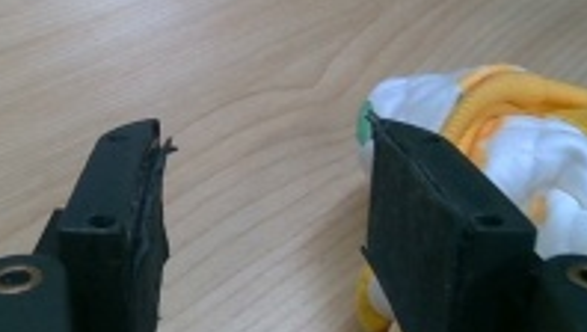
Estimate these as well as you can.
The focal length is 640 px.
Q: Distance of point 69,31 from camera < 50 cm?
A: yes
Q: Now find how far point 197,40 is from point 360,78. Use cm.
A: 7.1
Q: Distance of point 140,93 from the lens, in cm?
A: 24.7
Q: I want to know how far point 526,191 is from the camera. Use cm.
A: 15.4
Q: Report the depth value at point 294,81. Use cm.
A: 26.5
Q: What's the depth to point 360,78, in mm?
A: 272
